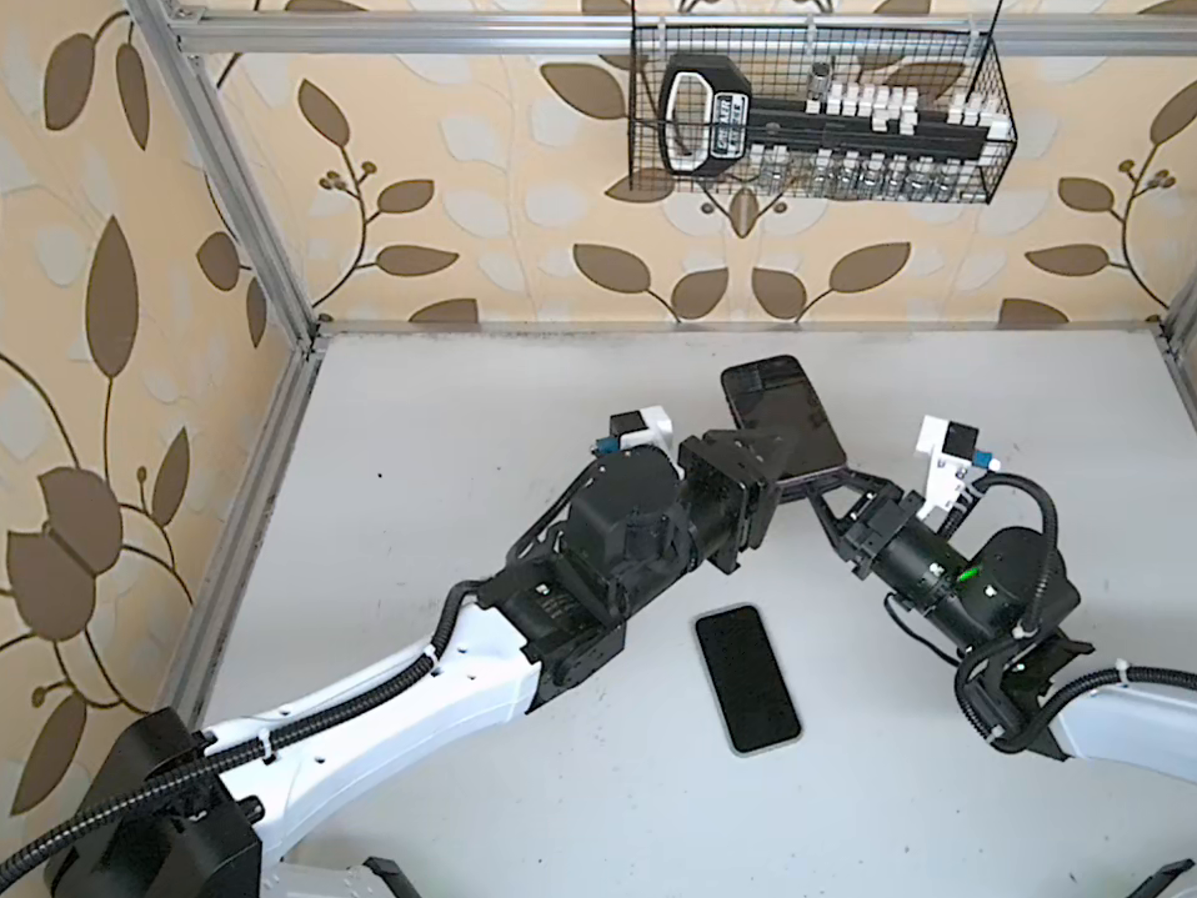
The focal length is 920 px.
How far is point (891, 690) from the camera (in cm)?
90.5
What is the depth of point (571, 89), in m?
0.992
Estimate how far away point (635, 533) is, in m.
0.573
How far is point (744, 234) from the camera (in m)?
1.151
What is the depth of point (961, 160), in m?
0.869
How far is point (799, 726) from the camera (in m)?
0.883
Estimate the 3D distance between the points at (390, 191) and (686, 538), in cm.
67.8
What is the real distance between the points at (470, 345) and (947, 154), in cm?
66.0
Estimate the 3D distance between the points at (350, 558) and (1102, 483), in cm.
86.2
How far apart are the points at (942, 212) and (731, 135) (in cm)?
37.1
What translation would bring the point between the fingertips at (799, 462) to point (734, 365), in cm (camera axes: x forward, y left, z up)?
5.7, 5.1, 8.5
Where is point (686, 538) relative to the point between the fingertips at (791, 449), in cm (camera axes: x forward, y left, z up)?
-10.0, 8.5, -6.0
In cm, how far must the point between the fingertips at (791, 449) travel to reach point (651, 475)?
19.7
